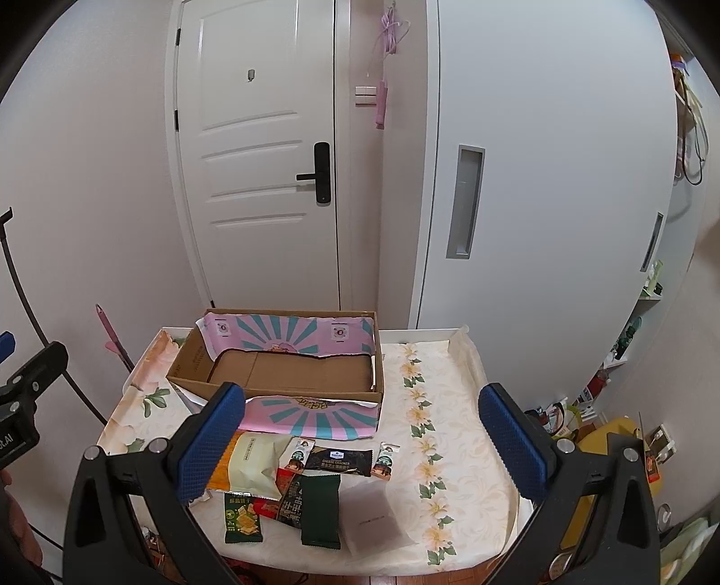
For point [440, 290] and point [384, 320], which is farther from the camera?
The more distant is point [384, 320].

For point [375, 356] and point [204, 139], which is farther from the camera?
The more distant is point [204, 139].

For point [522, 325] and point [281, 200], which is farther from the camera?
The more distant is point [281, 200].

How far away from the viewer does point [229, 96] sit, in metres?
The depth is 0.827 m.

